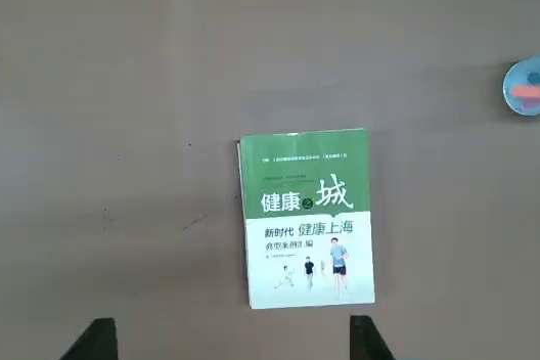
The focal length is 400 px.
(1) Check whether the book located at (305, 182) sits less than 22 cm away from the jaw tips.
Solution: No.
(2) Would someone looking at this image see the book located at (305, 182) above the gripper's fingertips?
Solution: Yes.
